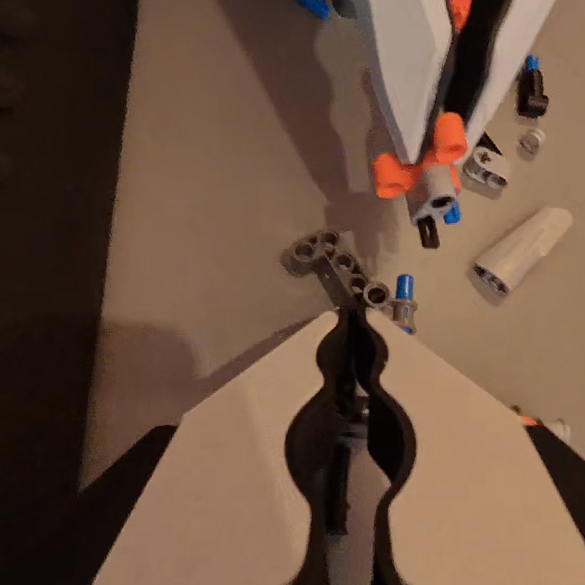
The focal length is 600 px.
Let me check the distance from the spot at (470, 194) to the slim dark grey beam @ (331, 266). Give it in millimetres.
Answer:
approx 61 millimetres
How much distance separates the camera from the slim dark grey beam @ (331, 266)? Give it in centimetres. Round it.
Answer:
Roughly 18 centimetres.
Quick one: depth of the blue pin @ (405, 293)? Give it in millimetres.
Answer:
It's 174 millimetres away.
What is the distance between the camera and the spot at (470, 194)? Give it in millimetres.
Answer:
Close to 206 millimetres.
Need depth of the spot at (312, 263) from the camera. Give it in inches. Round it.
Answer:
It's roughly 7 inches from the lens.
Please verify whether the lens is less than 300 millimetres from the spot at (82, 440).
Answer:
yes
